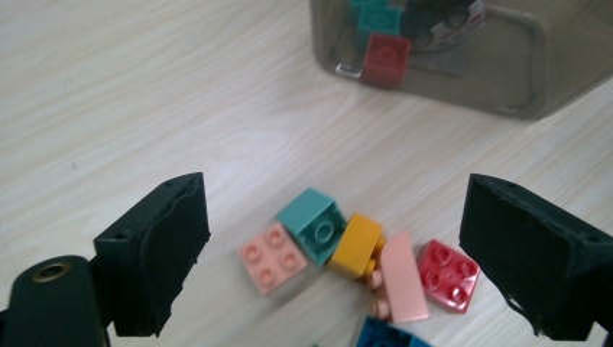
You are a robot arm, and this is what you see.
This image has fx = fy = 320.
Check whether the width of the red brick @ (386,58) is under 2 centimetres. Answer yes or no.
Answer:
No.
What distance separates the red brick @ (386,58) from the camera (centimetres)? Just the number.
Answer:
22.8
